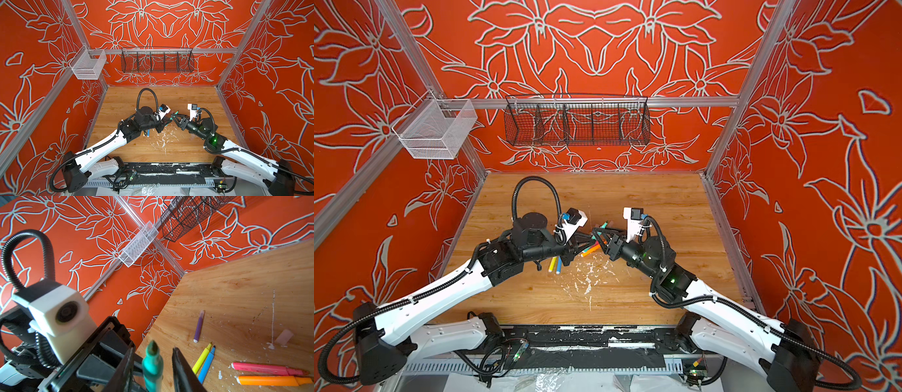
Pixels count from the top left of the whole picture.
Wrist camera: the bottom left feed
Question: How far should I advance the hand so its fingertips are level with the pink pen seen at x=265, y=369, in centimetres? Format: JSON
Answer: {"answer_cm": 7.8}

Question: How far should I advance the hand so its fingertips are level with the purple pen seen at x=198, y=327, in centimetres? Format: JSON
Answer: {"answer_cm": 26.6}

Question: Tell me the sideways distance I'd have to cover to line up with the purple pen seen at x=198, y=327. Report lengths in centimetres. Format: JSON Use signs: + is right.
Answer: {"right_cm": 18.5}

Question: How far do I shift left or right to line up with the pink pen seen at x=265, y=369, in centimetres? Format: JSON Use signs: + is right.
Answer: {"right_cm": 24.6}

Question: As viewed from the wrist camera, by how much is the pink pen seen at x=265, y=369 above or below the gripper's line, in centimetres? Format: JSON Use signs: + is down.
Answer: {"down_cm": 16.4}

